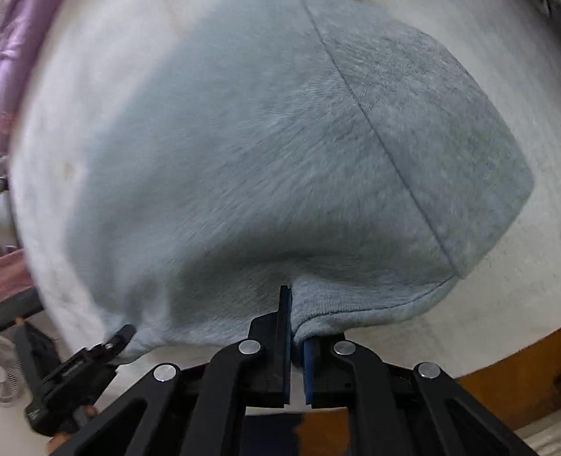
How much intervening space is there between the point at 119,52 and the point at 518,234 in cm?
49.7

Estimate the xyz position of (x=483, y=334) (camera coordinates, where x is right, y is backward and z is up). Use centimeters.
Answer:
(18.5, -18.3, -9.8)

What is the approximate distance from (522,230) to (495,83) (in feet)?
0.383

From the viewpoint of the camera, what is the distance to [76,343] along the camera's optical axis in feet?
2.006

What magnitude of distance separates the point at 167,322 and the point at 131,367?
0.150 metres

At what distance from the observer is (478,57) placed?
0.430 ft

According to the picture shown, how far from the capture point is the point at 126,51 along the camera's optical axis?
263 mm

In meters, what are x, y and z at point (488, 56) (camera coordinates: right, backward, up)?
(0.154, -0.127, 0.130)

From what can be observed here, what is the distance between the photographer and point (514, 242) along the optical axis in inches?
6.19

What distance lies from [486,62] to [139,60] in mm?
363

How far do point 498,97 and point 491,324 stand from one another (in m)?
0.192

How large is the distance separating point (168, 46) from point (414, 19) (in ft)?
0.825

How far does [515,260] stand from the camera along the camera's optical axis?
16.0cm

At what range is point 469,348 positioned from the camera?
7.49 inches

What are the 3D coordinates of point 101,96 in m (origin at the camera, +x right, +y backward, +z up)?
(-0.261, -0.294, 0.188)

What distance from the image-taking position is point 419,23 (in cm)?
14.3

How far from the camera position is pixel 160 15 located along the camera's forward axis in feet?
0.763

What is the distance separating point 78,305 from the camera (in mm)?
496
